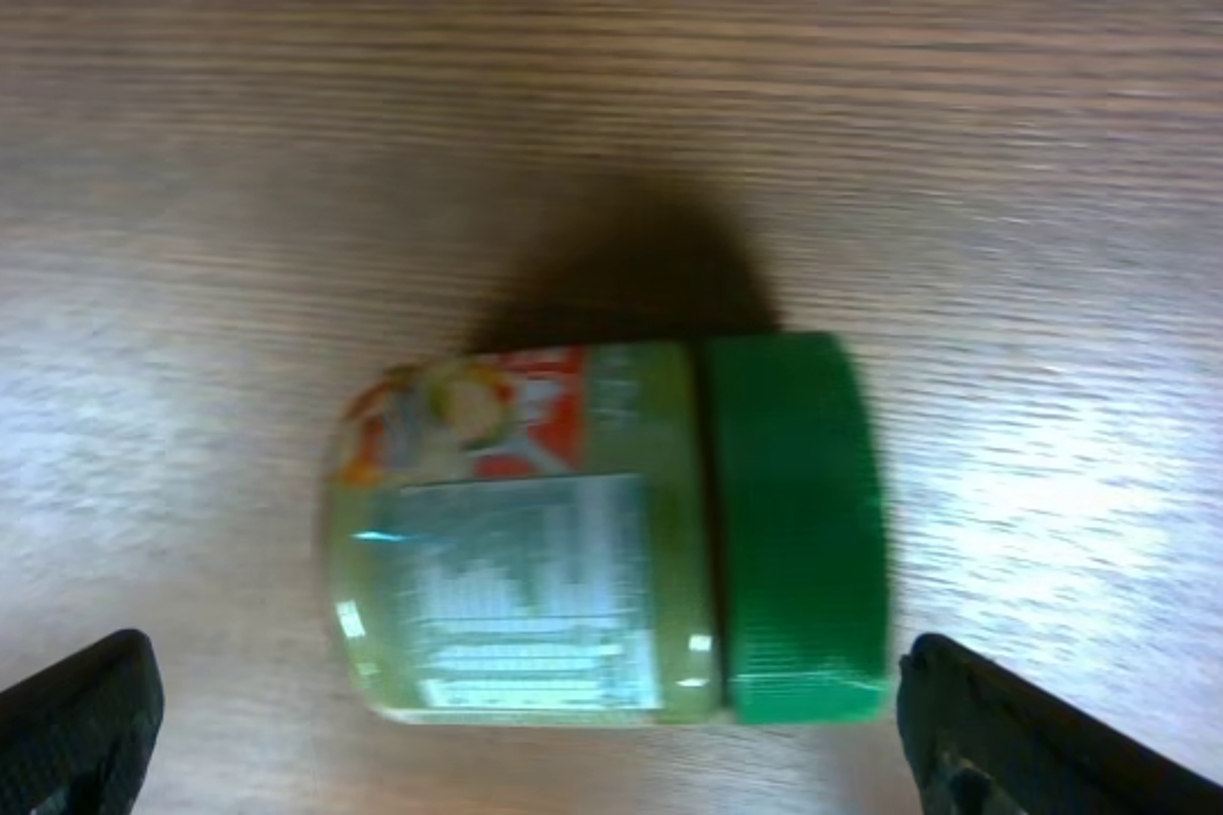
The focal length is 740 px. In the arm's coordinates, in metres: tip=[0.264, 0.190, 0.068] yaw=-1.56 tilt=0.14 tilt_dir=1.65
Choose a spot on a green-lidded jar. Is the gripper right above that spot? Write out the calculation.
Green-lidded jar: pixel (551, 474)
Going straight down, the gripper lands at: (534, 603)
Gap right in the image ≈ 0.001 m
Gap up in the image ≈ 0.016 m
Image right, in the arm's axes = (cos(yaw), sin(yaw)) = (cos(-1.56), sin(-1.56)) = (0.011, -1.000)
Image up, in the arm's axes = (-sin(yaw), cos(yaw)) = (1.000, 0.011)
Move = gap right × image right + gap up × image up = 0.001 × (0.011, -1.000) + 0.016 × (1.000, 0.011) = (0.016, -0.001) m
New position = tip + move = (0.264, 0.190) + (0.016, -0.001) = (0.280, 0.189) m
Distance to move = √(0.016² + (-0.001)²) = 0.016 m
Lined up (within 0.02 m)? 0.016 < 0.02, so yes
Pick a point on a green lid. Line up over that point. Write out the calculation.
Green lid: pixel (807, 623)
Going straight down, the gripper lands at: (534, 603)
Gap right in the image ≈ 0.039 m
Gap up in the image ≈ 0.000 m
Image right, in the arm's axes = (cos(yaw), sin(yaw)) = (cos(-1.56), sin(-1.56)) = (0.011, -1.000)
Image up, in the arm's axes = (-sin(yaw), cos(yaw)) = (1.000, 0.011)
Move = gap right × image right + gap up × image up = 0.039 × (0.011, -1.000) + 0.000 × (1.000, 0.011) = (0.000, -0.039) m
New position = tip + move = (0.264, 0.190) + (0.000, -0.039) = (0.264, 0.151) m
Distance to move = √(0.000² + (-0.039)²) = 0.039 m
Lined up to begin with (within 0.02 m)? 0.039 ≥ 0.02, so no
